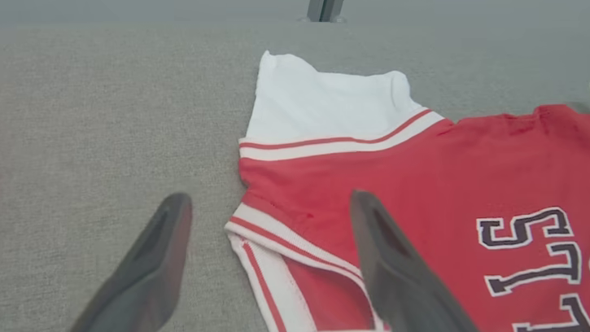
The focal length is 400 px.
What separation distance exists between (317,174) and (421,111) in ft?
0.363

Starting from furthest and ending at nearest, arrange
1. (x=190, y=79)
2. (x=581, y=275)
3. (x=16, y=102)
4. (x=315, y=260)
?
(x=190, y=79)
(x=16, y=102)
(x=581, y=275)
(x=315, y=260)

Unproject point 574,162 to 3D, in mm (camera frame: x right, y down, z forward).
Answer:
(209, -3, 303)

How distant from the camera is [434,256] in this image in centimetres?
22.0

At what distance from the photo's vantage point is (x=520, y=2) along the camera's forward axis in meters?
0.860

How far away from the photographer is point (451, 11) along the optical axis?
2.724ft

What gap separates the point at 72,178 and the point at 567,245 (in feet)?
0.962

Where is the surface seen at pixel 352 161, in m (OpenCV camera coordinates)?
(0.036, -0.003, 0.254)

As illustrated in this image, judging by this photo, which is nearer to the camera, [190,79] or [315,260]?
[315,260]

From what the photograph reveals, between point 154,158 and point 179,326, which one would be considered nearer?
point 179,326

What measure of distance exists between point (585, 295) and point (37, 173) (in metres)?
0.316

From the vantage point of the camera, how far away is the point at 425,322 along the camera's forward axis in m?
0.069

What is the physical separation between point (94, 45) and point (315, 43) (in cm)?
19.9

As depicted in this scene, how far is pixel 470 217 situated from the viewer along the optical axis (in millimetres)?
246

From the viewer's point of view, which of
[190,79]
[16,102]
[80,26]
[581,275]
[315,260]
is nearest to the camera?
[315,260]

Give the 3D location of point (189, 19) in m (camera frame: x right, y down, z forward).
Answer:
(-0.178, -0.246, 0.667)

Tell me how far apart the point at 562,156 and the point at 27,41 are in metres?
0.436

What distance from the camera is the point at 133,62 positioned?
1.040 ft

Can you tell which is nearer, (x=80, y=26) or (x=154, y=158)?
(x=154, y=158)

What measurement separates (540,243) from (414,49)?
0.247 metres

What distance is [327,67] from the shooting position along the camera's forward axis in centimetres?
35.3

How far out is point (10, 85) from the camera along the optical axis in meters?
0.272

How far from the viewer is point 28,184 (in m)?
0.212
